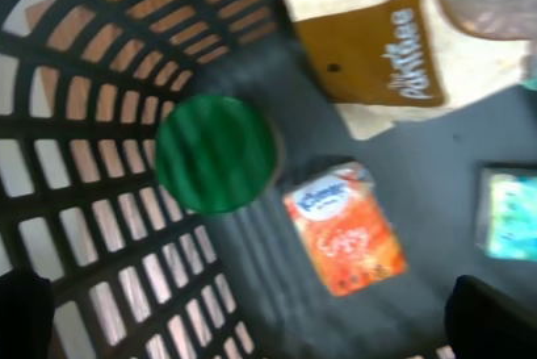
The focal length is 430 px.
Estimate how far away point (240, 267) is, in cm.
30.6
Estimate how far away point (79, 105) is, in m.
0.21
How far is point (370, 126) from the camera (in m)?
0.28
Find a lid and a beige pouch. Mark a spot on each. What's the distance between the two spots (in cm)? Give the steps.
Lid: pixel (214, 142), depth ≈ 22.6 cm
Beige pouch: pixel (405, 70), depth ≈ 21.7 cm
Offset in the image plane ≈ 10.4 cm
Depth offset = 22.6 - 21.7 = 0.9 cm
Distance = sqrt(offset in the image plane^2 + depth offset^2) = sqrt(10.4^2 + 0.9^2) = 10.4 cm
